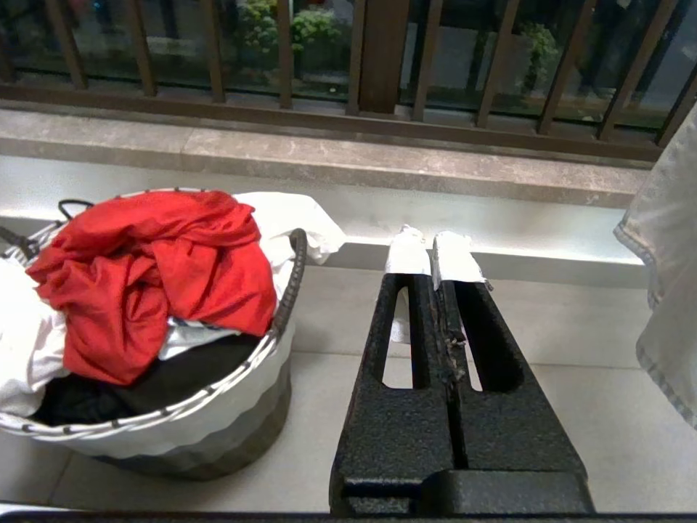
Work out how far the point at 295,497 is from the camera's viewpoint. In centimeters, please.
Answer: 71 cm
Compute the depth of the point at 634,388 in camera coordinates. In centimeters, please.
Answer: 84 cm
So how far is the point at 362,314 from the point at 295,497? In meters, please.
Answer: 0.37 m
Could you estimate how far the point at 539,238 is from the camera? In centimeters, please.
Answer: 98 cm
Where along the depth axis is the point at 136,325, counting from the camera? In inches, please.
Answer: 19 in
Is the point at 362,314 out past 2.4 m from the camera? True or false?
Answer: False
